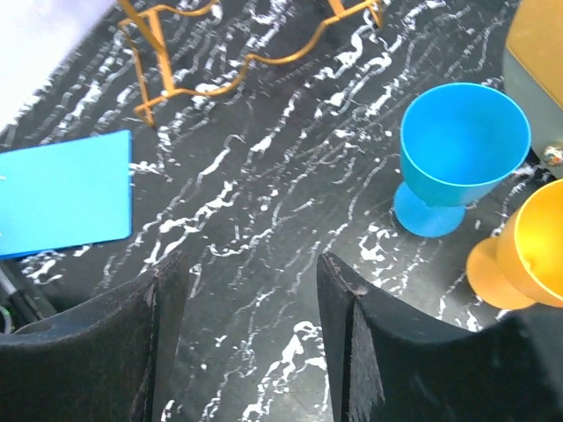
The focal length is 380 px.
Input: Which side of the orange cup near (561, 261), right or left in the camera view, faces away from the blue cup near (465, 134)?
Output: right
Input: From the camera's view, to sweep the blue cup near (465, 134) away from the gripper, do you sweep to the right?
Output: yes
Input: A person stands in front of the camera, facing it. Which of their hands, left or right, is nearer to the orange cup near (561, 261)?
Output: left
